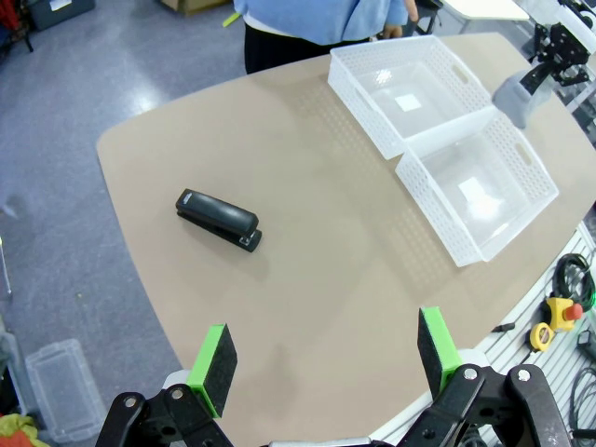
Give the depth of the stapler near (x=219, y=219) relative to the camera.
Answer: ~40.6 cm
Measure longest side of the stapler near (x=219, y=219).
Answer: ~12.0 cm
